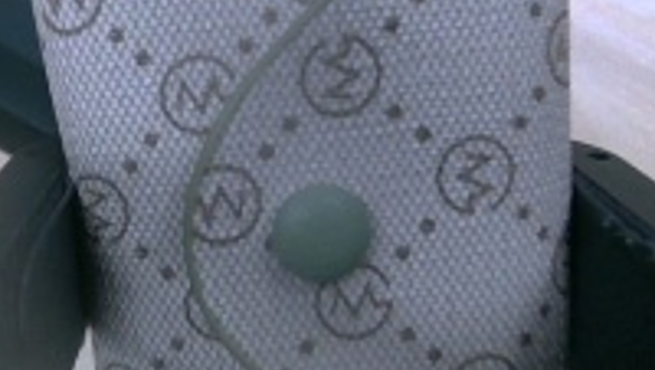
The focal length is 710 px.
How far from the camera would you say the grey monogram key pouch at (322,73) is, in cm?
That's 7 cm.
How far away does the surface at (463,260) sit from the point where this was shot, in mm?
79 mm, roughly.
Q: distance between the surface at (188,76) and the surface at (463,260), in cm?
Estimated: 3 cm.
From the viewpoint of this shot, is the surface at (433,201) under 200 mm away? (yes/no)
Yes.
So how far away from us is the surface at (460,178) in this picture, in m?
The surface at (460,178) sits about 0.08 m away.
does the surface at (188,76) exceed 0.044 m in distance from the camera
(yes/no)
Yes.
